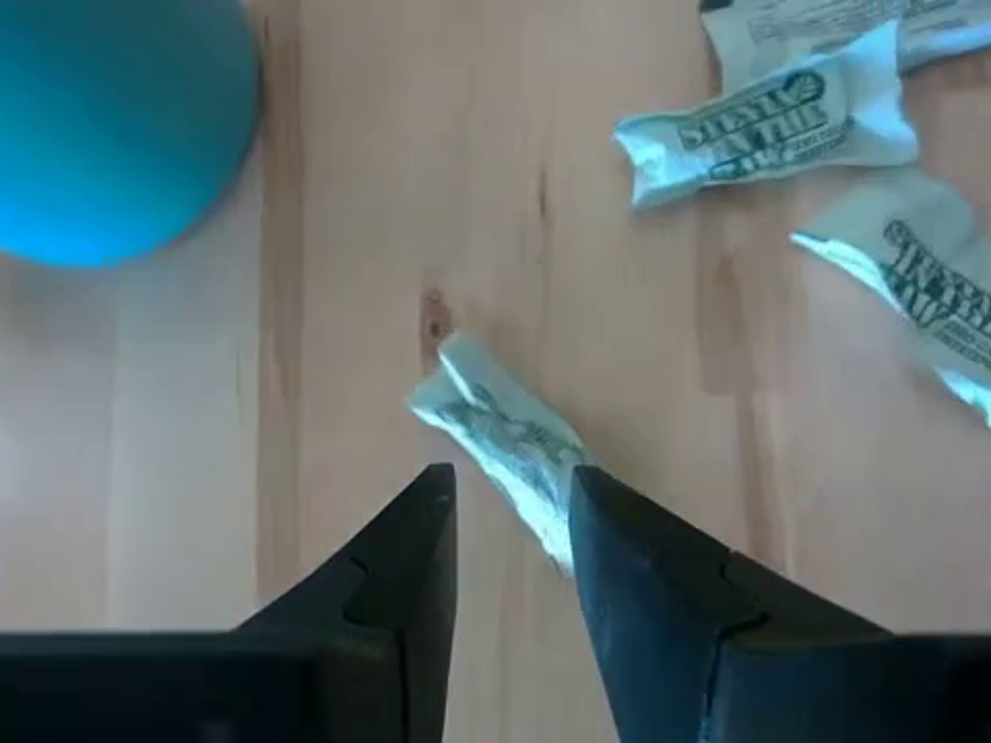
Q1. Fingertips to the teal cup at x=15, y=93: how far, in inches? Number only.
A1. 4.5

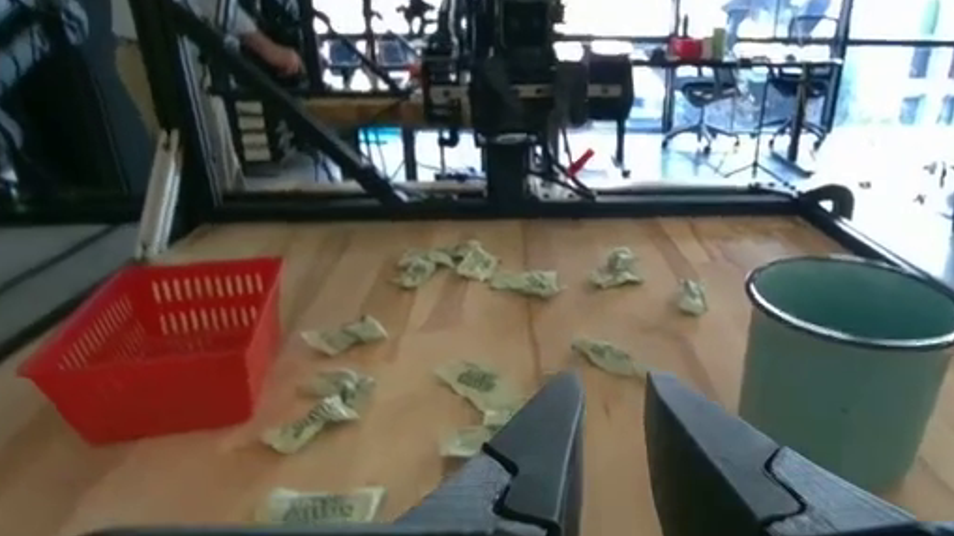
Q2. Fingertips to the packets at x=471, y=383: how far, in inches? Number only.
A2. 12.2

